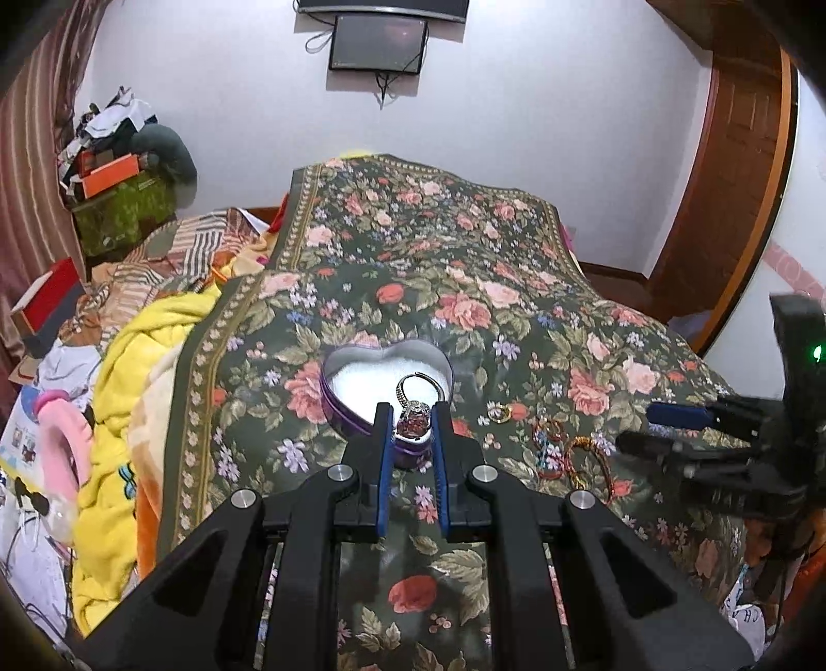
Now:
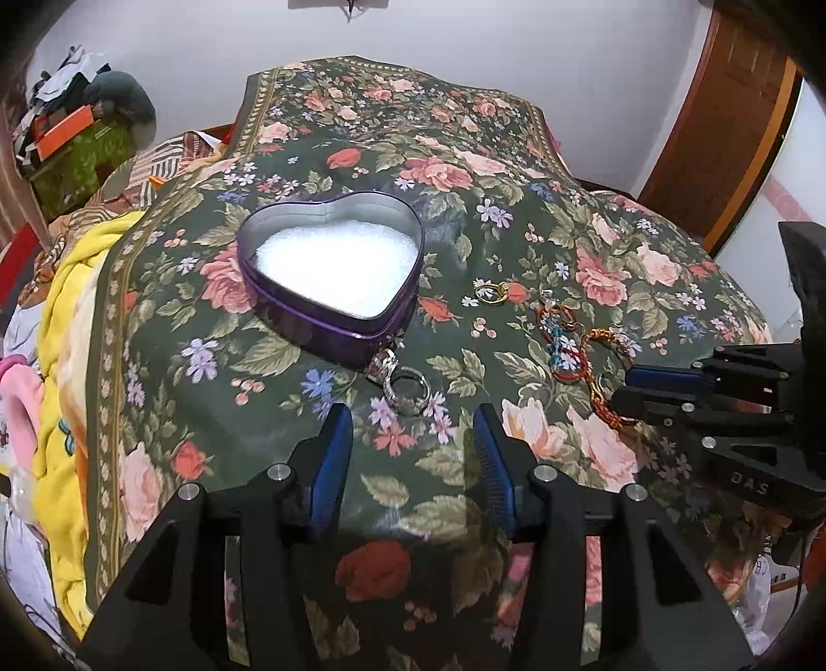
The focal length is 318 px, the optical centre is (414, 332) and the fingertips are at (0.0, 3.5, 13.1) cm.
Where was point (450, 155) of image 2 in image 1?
[474, 288]
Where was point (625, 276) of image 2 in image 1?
[610, 389]
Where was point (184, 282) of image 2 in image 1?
[270, 392]
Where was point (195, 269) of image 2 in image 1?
[280, 384]
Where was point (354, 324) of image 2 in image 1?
[405, 444]
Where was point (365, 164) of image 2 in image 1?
[408, 301]
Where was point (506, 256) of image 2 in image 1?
[513, 382]
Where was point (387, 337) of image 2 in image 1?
[428, 453]
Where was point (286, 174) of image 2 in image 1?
[343, 301]
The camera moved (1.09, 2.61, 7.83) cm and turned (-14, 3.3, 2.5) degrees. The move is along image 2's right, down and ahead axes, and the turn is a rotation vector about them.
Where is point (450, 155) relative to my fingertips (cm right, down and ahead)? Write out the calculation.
Same point in image 1: (474, 288)
Lens distortion: too large to triangulate
Depth ≈ 26.6 cm
Right of the camera ≈ 3.4 cm
Down from the camera ≈ -16.8 cm
Offset = (right, down, depth) − fingertips = (3.4, -16.8, 26.6) − (0.0, 3.5, 13.1) = (3.4, -20.3, 13.5) cm
Between the fingers? no
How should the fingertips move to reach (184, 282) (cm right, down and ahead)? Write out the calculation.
Same point in image 1: (270, 392)
Lens distortion: too large to triangulate
Depth ≈ 15.1 cm
Right of the camera ≈ -13.8 cm
Down from the camera ≈ -3.0 cm
Offset = (right, down, depth) − fingertips = (-13.8, -3.0, 15.1) − (0.0, 3.5, 13.1) = (-13.8, -6.5, 2.0) cm
Between the fingers? no
